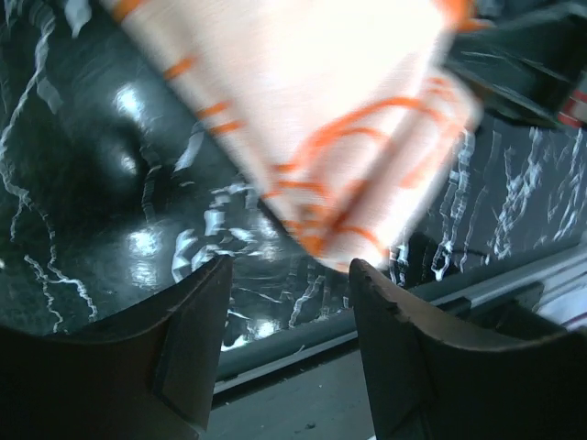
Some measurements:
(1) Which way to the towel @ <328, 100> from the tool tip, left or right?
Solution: Hmm, right.
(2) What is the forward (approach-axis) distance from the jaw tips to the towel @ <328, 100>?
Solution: Around 8.6 centimeters to go.
